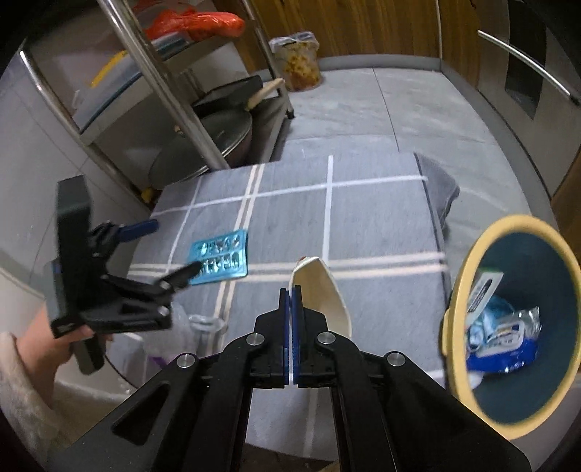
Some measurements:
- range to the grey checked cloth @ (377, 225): 256 mm
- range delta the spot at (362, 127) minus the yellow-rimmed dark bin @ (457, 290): 543 mm
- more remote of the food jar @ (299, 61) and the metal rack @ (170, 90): the food jar
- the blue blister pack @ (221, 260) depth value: 291 mm
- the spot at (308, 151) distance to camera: 711 mm
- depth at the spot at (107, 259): 173 mm
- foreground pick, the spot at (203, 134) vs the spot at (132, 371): the spot at (132, 371)
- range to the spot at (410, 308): 198 mm
